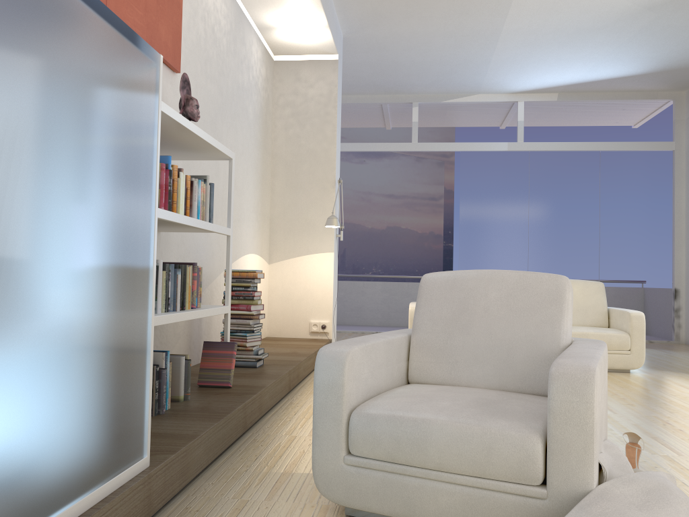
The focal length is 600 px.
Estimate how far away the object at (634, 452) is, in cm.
257.7
